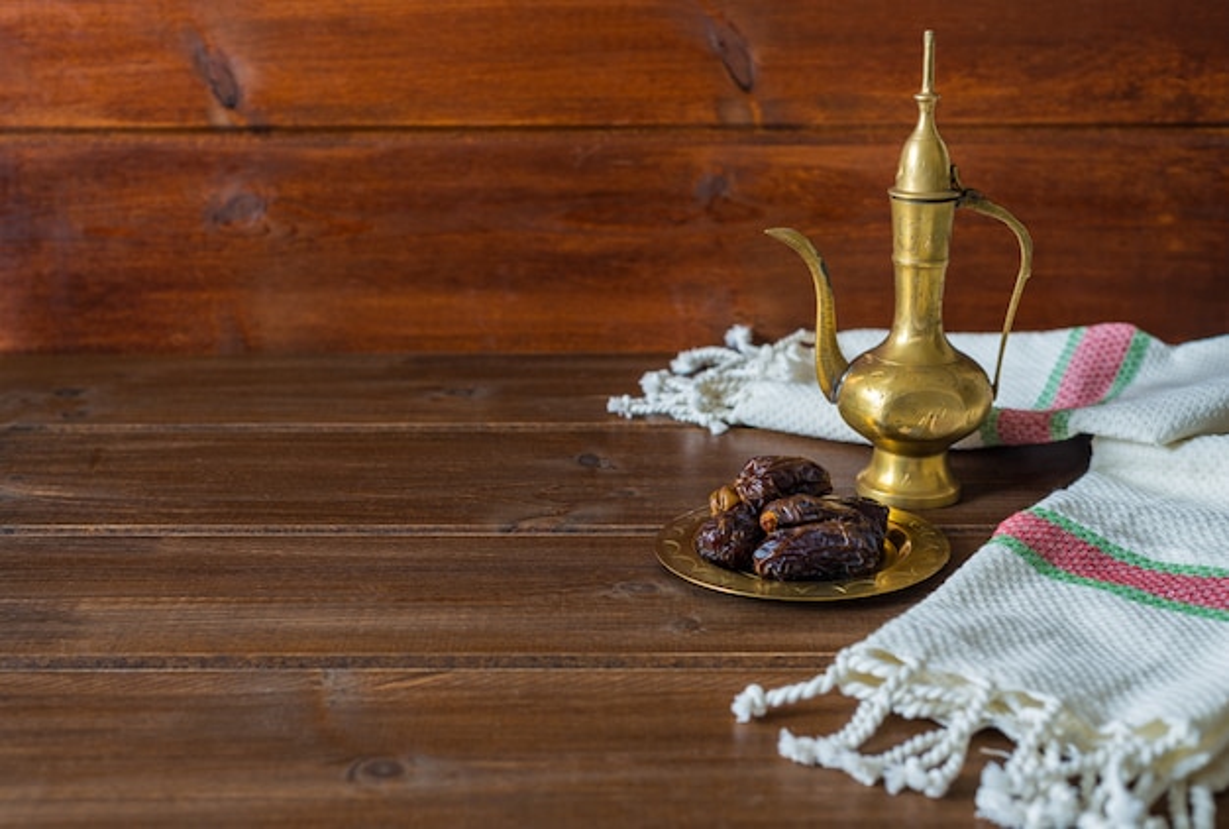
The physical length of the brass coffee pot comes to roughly 175 mm.
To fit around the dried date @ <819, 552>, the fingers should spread 19 mm.
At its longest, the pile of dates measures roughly 61 mm.
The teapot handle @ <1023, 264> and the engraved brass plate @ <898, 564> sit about 138 mm from each other.
